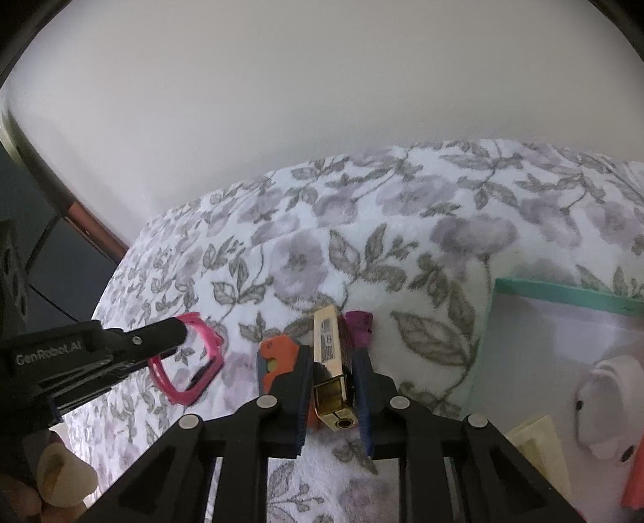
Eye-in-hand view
3D distance between point (540,279) and point (532,366):
6 cm
point (464,347) camera range:
13 cm
point (540,279) depth estimate:
13 cm
point (270,77) / point (248,249) distance:
25 cm
point (270,77) z-depth:
30 cm
point (532,366) distance from lens:
10 cm
further back: point (533,197) or point (528,272):
point (533,197)
point (248,249) camera range:
29 cm
